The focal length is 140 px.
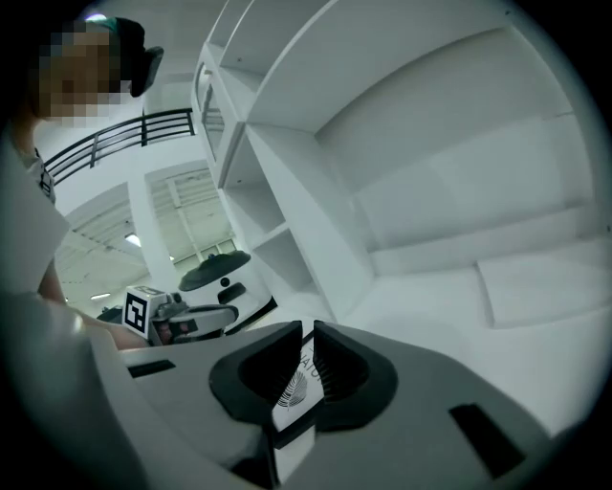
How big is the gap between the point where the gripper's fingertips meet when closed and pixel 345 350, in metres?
0.047

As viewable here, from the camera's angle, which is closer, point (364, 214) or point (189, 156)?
point (364, 214)

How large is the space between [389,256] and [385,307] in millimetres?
163

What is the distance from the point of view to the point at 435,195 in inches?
10.71

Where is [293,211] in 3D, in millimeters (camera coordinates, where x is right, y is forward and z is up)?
(-30, 283, 72)

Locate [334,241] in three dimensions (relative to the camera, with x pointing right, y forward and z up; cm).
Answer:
(6.3, 34.3, 1.5)

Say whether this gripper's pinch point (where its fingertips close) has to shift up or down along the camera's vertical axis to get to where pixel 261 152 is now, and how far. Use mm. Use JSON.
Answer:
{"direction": "up", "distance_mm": 250}

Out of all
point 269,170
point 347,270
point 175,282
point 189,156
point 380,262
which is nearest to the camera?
point 269,170

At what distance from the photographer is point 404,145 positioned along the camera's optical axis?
0.275 metres

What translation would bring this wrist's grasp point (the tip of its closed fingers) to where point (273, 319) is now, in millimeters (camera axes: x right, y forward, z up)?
(-112, 350, -189)

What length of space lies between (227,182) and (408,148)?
541 mm

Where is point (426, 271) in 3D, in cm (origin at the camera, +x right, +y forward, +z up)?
(32.0, 32.2, -6.3)

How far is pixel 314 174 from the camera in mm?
341

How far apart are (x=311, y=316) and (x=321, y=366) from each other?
309 mm

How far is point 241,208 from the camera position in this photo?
18.82 inches

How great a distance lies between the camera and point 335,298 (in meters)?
0.310

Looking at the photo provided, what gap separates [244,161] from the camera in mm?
358

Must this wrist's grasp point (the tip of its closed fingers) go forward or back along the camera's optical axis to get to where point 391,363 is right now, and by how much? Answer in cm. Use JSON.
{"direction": "back", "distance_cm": 5.8}

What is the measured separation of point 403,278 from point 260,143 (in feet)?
1.597

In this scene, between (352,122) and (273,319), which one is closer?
(352,122)

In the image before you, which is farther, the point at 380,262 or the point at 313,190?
the point at 380,262

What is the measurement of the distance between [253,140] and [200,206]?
317.4 cm

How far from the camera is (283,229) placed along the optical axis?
298 millimetres

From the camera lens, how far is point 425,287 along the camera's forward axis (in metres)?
0.275

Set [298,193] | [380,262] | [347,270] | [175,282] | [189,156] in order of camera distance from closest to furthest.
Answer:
1. [298,193]
2. [347,270]
3. [380,262]
4. [175,282]
5. [189,156]

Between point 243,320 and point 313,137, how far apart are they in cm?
91.3

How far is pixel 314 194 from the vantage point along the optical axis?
32.9 cm
